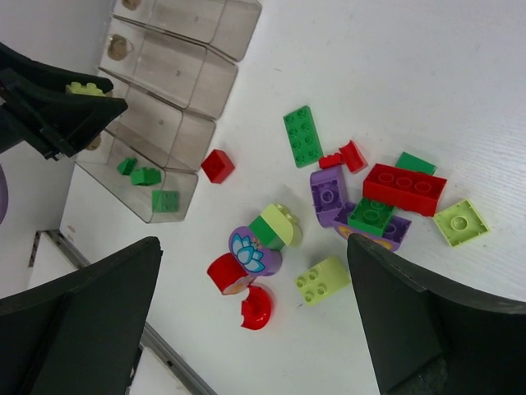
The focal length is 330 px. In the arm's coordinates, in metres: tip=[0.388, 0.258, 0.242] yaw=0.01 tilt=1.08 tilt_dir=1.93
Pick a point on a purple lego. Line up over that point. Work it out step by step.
Purple lego: pixel (327, 183)
Where the gripper would land: (374, 235)
Error right in the image: about -0.038 m
Error up in the image: about 0.054 m
Image right, in the arm's axes = (cos(yaw), sin(yaw)) = (cos(0.01), sin(0.01)) = (1.000, 0.010)
Image up, in the arm's axes = (-sin(yaw), cos(yaw)) = (-0.010, 1.000)
Move = error right * image right + error up * image up = -0.038 * (1.000, 0.010) + 0.054 * (-0.010, 1.000) = (-0.039, 0.054) m
Target = tip + move = (0.388, 0.258) + (-0.039, 0.054) = (0.349, 0.312) m
Length of the move = sqrt((-0.039)^2 + 0.054^2) = 0.067 m
Lined up before moving (within 0.02 m)? 0.067 >= 0.02, so no
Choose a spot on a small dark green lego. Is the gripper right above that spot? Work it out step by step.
Small dark green lego: pixel (371, 216)
Where the gripper would land: (374, 235)
Error right in the image: about 0.009 m
Error up in the image: about 0.018 m
Image right, in the arm's axes = (cos(yaw), sin(yaw)) = (cos(0.01), sin(0.01)) = (1.000, 0.010)
Image up, in the arm's axes = (-sin(yaw), cos(yaw)) = (-0.010, 1.000)
Move = error right * image right + error up * image up = 0.009 * (1.000, 0.010) + 0.018 * (-0.010, 1.000) = (0.009, 0.018) m
Target = tip + move = (0.388, 0.258) + (0.009, 0.018) = (0.397, 0.276) m
Length of the move = sqrt(0.009^2 + 0.018^2) = 0.02012 m
Lined up (within 0.02 m)? 0.02012 >= 0.02, so no
